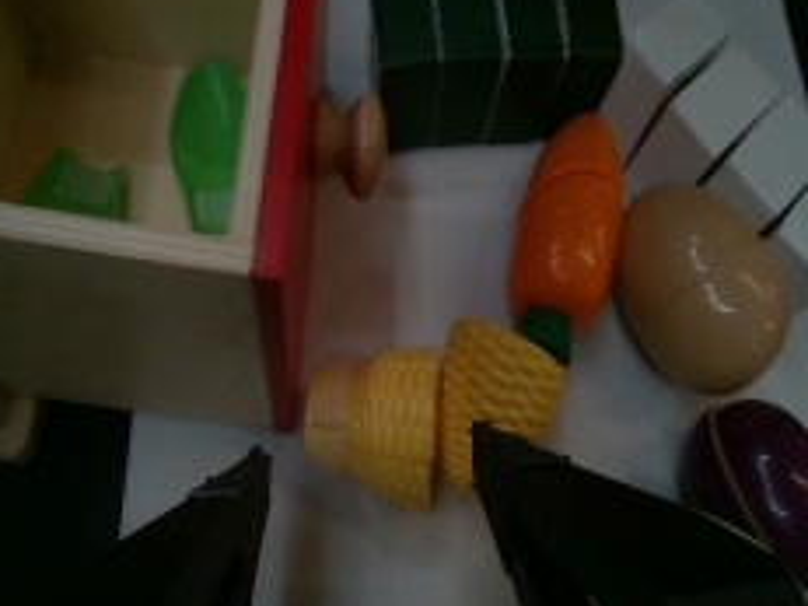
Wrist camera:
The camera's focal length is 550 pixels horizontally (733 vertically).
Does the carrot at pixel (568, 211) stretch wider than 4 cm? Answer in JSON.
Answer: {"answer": false}
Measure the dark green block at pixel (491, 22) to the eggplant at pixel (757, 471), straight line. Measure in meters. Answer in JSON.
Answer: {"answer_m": 0.132}
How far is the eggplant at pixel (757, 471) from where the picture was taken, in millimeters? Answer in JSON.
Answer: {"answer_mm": 153}
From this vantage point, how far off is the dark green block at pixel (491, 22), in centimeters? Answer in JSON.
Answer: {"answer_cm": 18.4}
